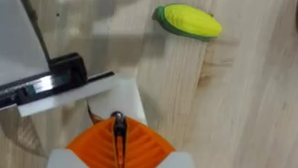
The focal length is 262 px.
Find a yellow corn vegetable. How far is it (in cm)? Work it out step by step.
Location: (187, 21)
Edge pixels: (155, 10), (220, 32)
Apparent size = √((220 - 155)² + (32 - 10)²) = 69 px
Real size ≈ 9.0 cm
Depth = focal length × real size / apparent size = 262 × 9.0 / 69 = 34.2 cm
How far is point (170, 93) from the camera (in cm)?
38.3
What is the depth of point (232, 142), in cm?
41.4
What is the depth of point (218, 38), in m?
0.369
